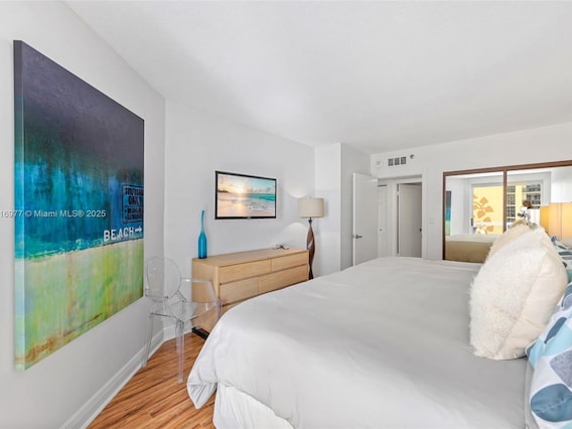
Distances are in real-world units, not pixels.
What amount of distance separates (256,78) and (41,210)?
5.80 feet

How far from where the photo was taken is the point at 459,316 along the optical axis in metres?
1.32

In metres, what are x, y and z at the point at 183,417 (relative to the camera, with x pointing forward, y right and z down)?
(1.67, -0.63, 1.26)

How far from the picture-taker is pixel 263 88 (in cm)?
248

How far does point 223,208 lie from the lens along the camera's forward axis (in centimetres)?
333

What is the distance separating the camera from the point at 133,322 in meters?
2.26

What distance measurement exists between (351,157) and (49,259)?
4202 millimetres

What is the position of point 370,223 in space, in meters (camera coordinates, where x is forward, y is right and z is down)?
(4.85, 1.59, 0.16)

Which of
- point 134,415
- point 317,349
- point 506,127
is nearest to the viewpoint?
point 317,349

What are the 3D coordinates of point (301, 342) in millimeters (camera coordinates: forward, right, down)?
(1138, 71, 559)

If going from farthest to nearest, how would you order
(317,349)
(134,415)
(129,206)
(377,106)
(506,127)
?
(506,127), (377,106), (129,206), (134,415), (317,349)

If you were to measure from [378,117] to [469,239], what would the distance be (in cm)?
258

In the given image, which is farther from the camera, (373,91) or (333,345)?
(373,91)

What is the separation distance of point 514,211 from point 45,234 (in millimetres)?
5156

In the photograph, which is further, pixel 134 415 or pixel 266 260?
pixel 266 260

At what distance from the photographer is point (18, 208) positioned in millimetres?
1284

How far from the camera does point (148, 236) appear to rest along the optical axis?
8.22ft

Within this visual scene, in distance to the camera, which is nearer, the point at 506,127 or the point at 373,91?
the point at 373,91

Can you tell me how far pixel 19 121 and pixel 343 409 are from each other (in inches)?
73.2

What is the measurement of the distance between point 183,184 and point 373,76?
2208 mm

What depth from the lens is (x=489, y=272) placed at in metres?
1.02

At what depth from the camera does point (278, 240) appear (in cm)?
408

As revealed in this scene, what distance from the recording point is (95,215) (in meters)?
1.79
